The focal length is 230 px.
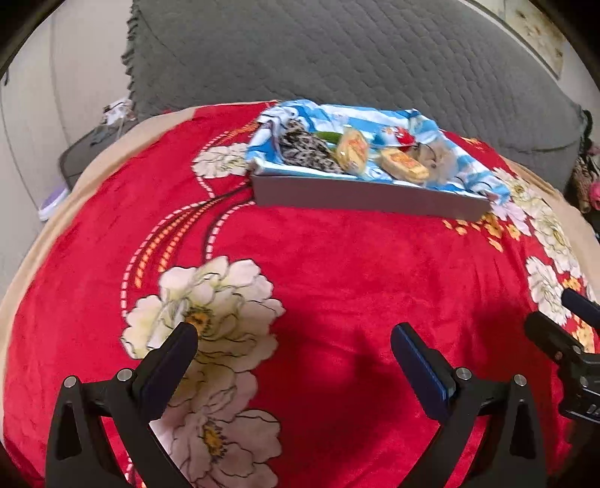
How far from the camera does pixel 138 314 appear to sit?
0.462 feet

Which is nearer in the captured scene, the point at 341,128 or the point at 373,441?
the point at 373,441

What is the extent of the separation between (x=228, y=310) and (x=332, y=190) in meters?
0.150

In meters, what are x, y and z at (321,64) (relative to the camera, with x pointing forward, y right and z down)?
(0.465, 0.066, -0.520)

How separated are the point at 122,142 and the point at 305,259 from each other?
1.682ft

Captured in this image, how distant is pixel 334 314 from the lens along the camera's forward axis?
0.163 m

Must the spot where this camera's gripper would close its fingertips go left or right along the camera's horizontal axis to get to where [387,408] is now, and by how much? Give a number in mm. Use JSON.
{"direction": "right", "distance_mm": 58}

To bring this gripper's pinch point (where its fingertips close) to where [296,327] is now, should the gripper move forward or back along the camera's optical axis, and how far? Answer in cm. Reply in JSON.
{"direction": "forward", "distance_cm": 2.5}

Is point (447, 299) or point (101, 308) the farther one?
point (447, 299)

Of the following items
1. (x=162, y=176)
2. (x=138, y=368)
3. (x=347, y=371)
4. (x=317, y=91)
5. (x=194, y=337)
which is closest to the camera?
(x=138, y=368)

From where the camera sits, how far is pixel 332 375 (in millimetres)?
133

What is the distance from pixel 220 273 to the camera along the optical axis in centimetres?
17.5

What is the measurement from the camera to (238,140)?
1.015 feet

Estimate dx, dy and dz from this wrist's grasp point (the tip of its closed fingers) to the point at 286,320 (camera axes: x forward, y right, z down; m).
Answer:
(0.027, -0.007, 0.009)

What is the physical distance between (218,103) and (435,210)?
62.1cm

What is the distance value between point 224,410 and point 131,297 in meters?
0.111

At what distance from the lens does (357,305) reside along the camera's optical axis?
0.548ft

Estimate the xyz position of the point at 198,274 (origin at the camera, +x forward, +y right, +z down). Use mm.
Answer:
(173, -79, 14)

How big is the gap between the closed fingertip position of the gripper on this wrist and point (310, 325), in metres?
0.031

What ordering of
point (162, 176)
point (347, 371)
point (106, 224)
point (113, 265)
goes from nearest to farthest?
point (347, 371)
point (113, 265)
point (106, 224)
point (162, 176)

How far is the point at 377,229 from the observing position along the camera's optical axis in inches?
8.69

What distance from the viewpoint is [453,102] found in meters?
0.483

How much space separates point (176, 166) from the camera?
259 mm

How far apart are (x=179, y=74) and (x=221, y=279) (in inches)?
26.66

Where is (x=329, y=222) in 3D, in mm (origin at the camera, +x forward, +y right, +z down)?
(226, 32, -34)

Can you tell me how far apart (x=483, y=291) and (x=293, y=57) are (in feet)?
2.173

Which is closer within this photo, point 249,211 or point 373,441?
point 373,441
